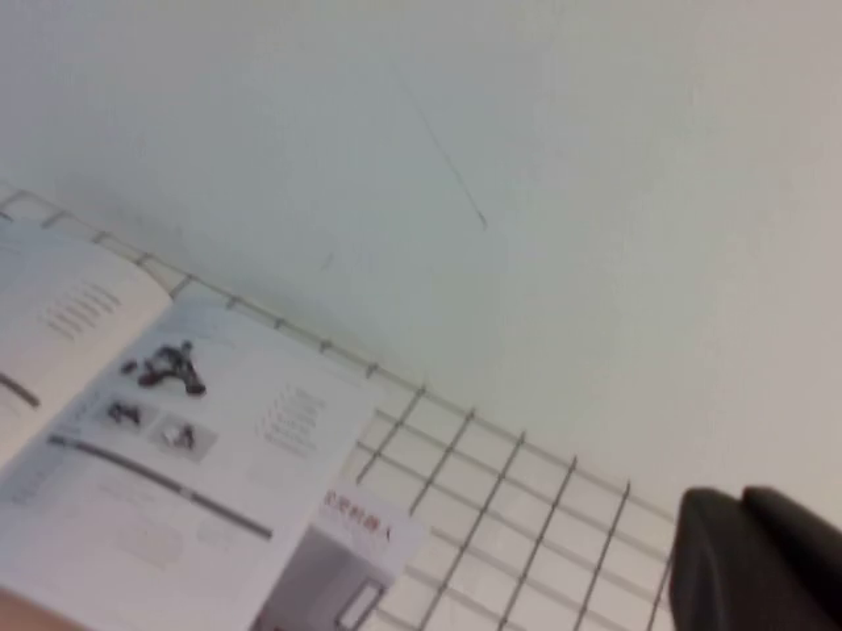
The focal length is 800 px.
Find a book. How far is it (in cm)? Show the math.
Position in the image: (355, 551)
Edges: (295, 552), (380, 599)
Span in pixels = sqrt((380 - 295)^2 + (599 - 552)^2) = 97 px
True span: about 6.7 cm
Depth = focal length * true span / span in pixels = 800 * 6.7 / 97 = 55.3 cm
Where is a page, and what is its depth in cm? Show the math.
Position in the image: (162, 505)
Edges: (62, 413), (294, 547)
Span in pixels = sqrt((294 - 62)^2 + (547 - 413)^2) = 268 px
True span: about 19.8 cm
Depth = focal length * true span / span in pixels = 800 * 19.8 / 268 = 59.1 cm
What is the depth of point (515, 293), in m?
0.590
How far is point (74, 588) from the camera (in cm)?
49.7
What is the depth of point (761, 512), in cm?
10.5
